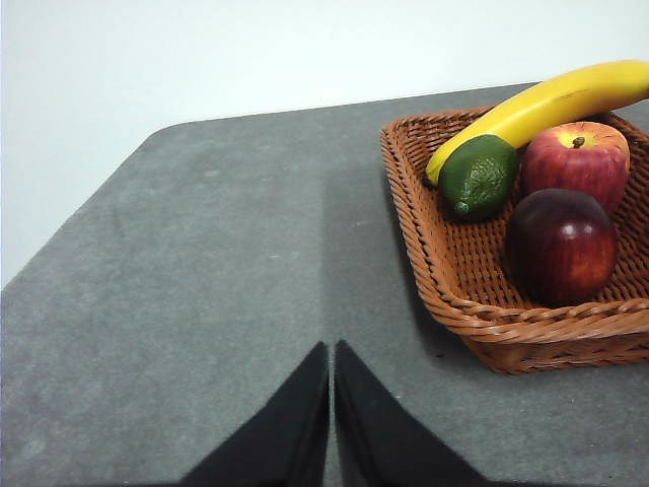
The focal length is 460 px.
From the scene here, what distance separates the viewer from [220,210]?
0.456 meters

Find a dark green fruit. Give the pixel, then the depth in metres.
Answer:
(477, 176), 0.338 metres

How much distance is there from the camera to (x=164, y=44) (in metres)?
0.652

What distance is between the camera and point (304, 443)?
81 millimetres

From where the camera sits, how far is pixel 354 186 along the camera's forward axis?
0.469 m

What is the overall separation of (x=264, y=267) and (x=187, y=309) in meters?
0.067

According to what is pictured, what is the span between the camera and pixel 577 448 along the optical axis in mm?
215

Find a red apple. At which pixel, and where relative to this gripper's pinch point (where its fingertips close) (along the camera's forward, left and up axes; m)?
(575, 158), offset (0.182, -0.159, 0.086)

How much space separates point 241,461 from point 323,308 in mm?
246

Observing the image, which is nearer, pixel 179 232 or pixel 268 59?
pixel 179 232

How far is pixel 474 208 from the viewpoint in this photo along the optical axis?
0.341m

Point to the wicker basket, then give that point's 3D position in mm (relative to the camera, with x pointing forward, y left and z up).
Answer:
[461,275], at (316, -89, -21)

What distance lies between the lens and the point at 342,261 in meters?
0.361

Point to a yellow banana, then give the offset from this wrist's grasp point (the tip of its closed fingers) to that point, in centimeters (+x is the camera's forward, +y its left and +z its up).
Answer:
(537, 107), offset (26.1, -17.0, 14.4)

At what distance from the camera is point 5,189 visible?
76.0cm

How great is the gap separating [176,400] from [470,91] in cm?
60.1

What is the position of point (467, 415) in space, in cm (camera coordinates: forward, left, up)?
(23.6, -6.9, -8.8)

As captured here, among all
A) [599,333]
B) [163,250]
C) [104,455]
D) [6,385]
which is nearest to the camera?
[599,333]

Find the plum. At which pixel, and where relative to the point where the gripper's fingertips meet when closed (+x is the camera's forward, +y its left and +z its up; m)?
[560, 247], offset (0.131, -0.124, 0.028)

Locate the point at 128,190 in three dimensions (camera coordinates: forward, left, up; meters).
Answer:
(0.523, 0.231, 0.061)

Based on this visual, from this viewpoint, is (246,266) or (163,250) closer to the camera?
(246,266)

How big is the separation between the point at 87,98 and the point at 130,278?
447mm
